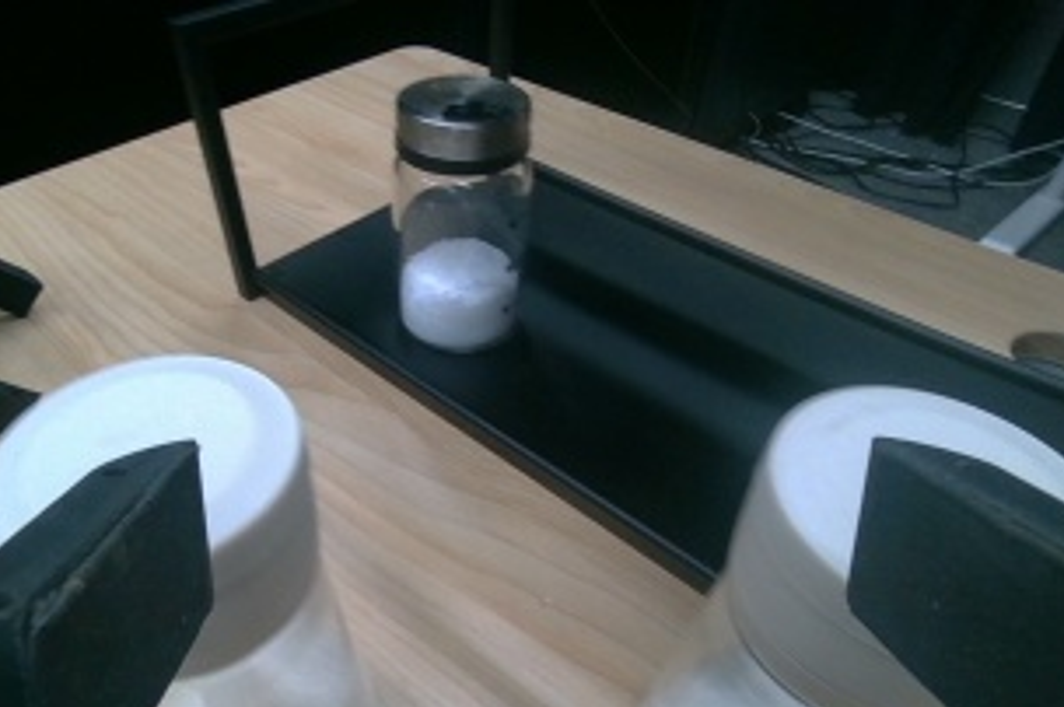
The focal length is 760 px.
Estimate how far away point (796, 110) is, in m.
2.124
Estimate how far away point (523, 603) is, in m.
0.254
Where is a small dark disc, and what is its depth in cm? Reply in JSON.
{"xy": [1062, 362], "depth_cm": 35.2}
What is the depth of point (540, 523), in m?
0.279
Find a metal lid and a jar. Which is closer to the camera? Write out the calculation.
Metal lid: pixel (460, 127), depth ~ 26.9 cm
Jar: pixel (834, 579), depth ~ 9.7 cm
Depths: 9.7 < 26.9
Closer: jar
